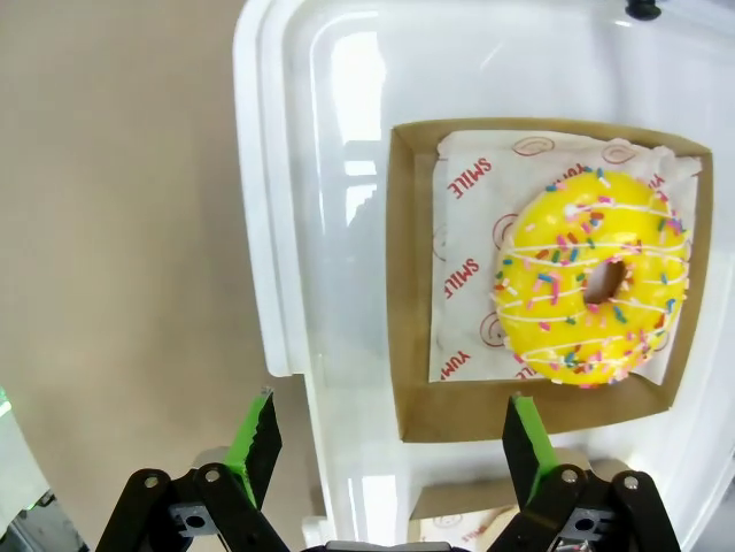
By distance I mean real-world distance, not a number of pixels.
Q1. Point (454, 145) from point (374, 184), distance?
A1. Close to 3.6 cm.

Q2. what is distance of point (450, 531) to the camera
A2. Around 22.7 cm.

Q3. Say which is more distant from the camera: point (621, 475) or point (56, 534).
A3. Point (56, 534) is the more distant one.

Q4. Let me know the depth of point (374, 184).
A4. 16.8 cm, roughly.

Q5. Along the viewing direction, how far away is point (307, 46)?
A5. The depth is 14.5 cm.

